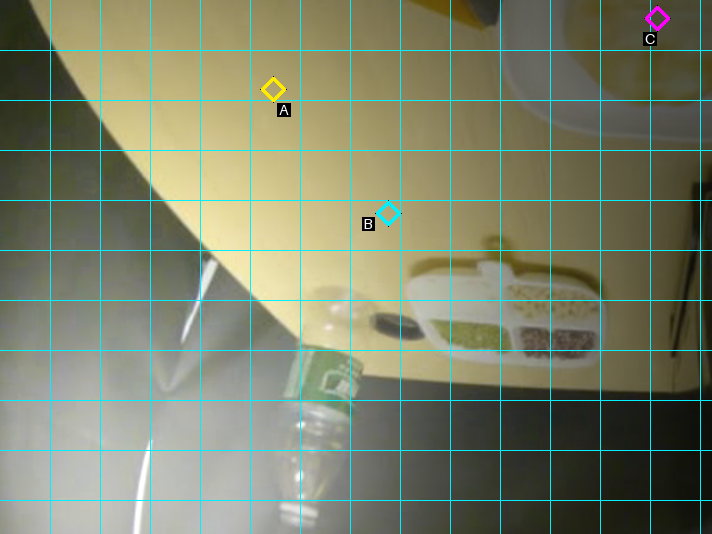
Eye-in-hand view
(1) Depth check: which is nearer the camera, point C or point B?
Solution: Point C
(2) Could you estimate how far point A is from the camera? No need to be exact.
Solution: About 34 cm
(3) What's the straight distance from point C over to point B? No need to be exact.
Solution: About 27 cm
